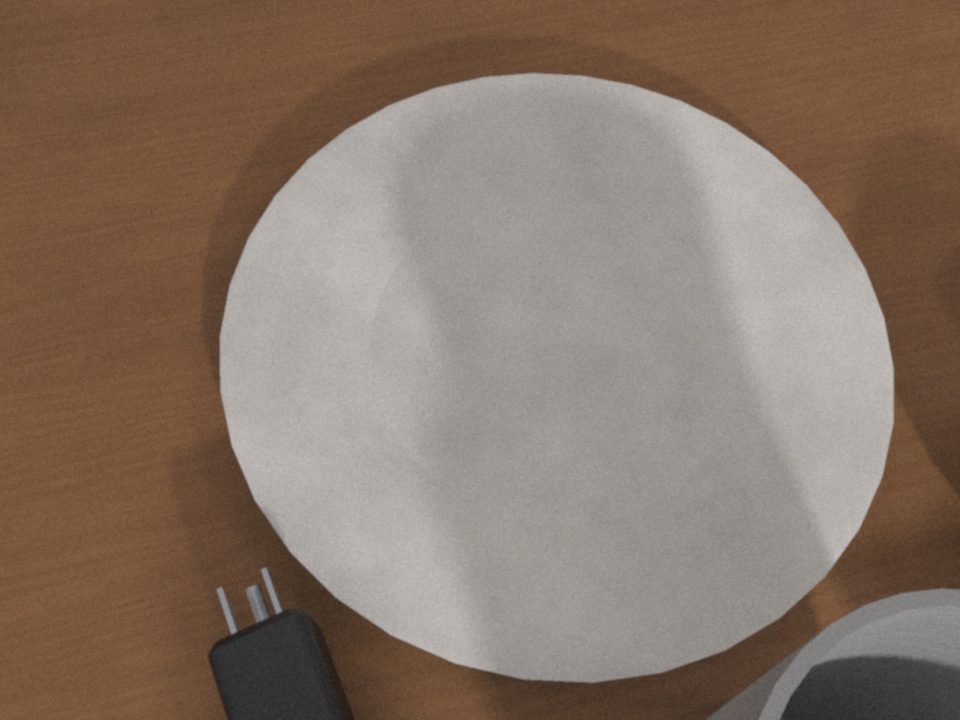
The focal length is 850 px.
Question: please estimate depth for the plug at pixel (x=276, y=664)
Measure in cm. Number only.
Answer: 21.6

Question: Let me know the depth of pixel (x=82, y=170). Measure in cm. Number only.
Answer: 32.5

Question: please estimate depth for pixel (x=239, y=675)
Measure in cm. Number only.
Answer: 21.5

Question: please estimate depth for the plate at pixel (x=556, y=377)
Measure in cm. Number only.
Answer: 29.0

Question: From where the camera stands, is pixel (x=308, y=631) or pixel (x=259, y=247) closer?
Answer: pixel (x=308, y=631)

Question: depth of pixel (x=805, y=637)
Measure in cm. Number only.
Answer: 26.0

